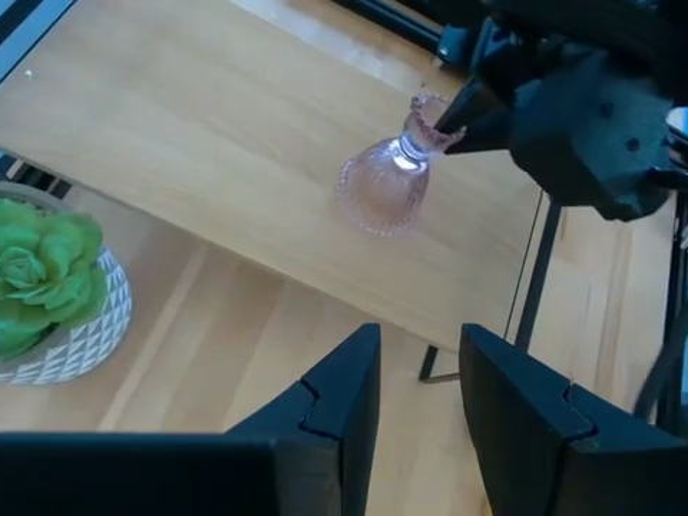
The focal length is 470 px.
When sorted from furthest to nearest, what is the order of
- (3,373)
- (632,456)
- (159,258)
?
1. (159,258)
2. (3,373)
3. (632,456)

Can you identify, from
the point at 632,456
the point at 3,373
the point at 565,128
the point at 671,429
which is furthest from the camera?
the point at 671,429

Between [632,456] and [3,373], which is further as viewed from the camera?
[3,373]

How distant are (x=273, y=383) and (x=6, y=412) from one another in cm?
21.5

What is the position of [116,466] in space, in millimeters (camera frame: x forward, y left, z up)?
(36, 17, -16)

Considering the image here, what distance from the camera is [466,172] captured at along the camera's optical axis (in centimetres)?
39.4

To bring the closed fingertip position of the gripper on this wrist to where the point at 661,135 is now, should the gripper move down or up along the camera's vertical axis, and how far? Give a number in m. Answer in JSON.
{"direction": "up", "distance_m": 0.070}

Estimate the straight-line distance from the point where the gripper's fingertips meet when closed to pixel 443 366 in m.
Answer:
0.403

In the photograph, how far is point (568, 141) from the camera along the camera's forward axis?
0.168m

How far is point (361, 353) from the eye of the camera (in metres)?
0.086

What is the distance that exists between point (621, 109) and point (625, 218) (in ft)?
0.146

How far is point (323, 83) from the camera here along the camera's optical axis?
15.30 inches

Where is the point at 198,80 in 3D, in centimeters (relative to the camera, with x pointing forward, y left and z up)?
(36.3, 11.1, 13.5)

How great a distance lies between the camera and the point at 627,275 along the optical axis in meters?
0.583

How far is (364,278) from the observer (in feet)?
1.127

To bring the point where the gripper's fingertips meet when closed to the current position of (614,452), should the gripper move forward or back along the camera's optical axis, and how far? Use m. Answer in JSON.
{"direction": "back", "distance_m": 0.062}

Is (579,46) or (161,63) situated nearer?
(579,46)

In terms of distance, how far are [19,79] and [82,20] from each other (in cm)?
6.5

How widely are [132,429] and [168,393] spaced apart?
0.040 meters

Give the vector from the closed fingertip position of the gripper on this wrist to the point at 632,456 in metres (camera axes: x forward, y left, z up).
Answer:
(-0.065, -0.011, 0.001)

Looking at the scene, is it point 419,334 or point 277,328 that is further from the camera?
point 277,328

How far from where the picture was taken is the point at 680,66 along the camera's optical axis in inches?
6.73

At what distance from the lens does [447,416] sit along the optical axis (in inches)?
18.65

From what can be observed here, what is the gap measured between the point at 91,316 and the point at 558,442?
30.3cm

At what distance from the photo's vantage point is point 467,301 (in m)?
0.356

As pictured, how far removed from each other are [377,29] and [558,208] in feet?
1.269

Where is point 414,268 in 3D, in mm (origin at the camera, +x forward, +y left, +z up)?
(355, -55, -8)
